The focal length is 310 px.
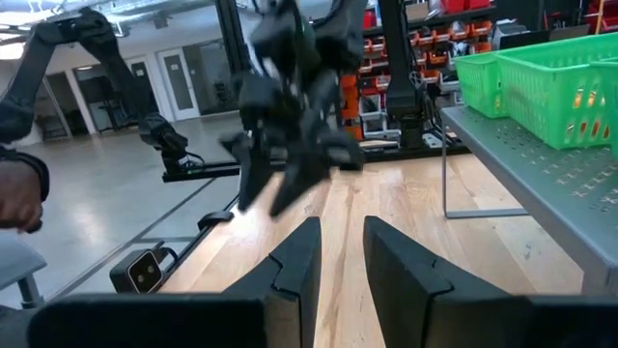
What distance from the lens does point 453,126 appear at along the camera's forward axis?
1.099ft

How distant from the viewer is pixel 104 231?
7.915ft

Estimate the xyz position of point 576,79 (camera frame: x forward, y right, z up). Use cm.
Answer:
(18.2, 15.7, 5.6)

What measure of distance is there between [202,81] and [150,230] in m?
2.733

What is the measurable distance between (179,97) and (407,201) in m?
4.637

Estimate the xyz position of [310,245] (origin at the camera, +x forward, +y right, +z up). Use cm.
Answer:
(8.1, 0.0, -1.8)

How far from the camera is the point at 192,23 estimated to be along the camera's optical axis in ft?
13.712

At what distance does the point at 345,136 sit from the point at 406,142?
43.4 cm

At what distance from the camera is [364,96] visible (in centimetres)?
241.1

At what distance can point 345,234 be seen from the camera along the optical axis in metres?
0.445

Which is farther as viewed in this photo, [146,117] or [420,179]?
[146,117]

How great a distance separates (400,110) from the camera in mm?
667

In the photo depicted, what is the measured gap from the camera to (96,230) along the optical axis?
2.434 meters

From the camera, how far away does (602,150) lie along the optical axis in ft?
0.634

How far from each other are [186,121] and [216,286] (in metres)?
4.674

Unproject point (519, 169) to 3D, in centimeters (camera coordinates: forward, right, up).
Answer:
(19.4, 13.1, 0.3)

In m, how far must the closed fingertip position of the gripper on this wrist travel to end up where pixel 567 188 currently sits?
0.135

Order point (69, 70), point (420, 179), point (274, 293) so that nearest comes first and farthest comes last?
point (274, 293), point (420, 179), point (69, 70)

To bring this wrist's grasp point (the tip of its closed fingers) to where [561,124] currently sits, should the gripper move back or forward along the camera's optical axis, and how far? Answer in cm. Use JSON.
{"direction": "forward", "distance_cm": 9.0}

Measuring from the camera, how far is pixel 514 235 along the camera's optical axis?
0.383 metres

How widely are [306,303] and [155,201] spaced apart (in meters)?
3.122

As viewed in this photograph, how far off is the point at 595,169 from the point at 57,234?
10.503 ft

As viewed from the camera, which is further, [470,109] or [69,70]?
[69,70]

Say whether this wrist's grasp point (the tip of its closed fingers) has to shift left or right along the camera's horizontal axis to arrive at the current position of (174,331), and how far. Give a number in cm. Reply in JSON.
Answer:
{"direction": "left", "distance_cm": 2.6}

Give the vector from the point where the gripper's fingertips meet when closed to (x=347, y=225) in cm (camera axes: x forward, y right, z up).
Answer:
(35.7, 4.6, -5.7)

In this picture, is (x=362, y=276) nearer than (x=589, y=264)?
No

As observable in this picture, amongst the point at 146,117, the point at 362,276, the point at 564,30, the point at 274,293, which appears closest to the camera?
the point at 274,293
